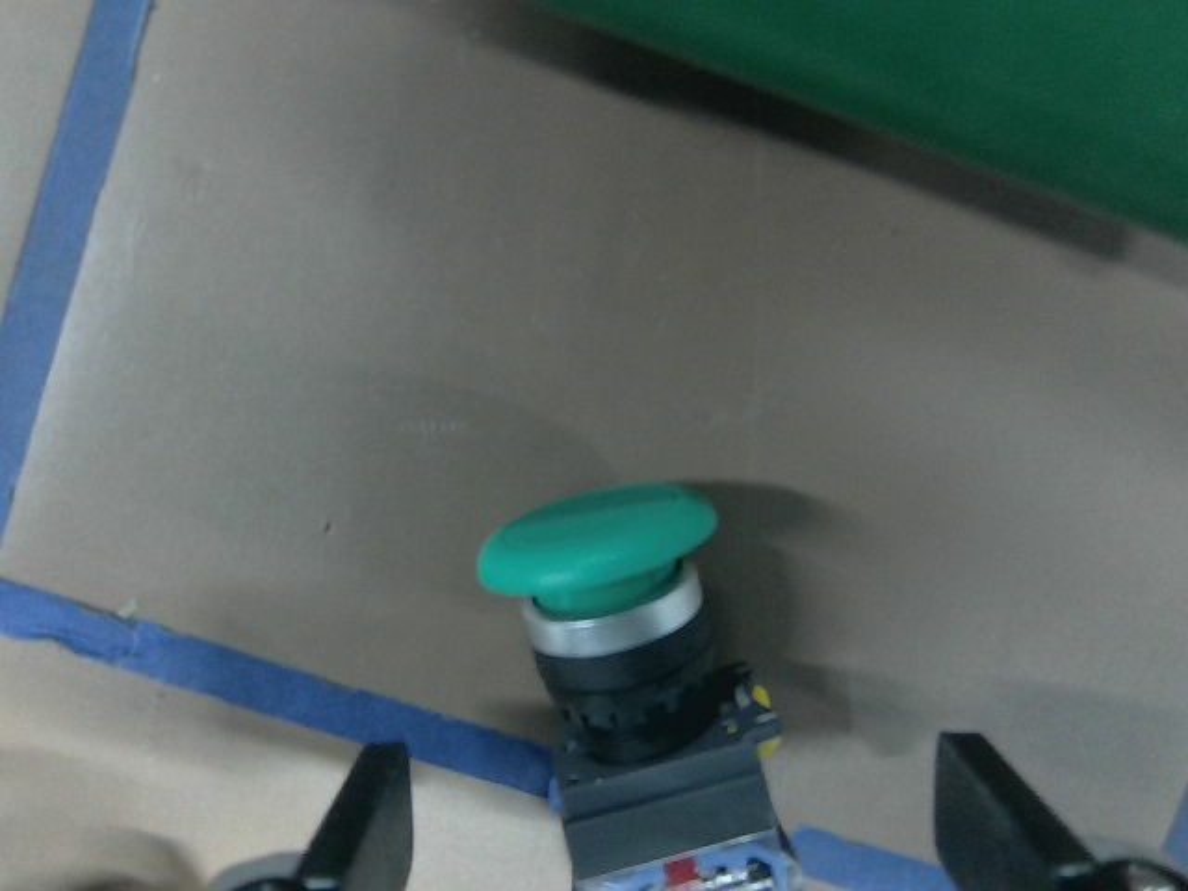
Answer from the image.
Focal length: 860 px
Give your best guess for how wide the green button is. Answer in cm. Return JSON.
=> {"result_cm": 2.0}
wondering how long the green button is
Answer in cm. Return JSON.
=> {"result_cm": 3.9}
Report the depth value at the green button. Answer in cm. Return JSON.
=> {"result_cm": 13.5}
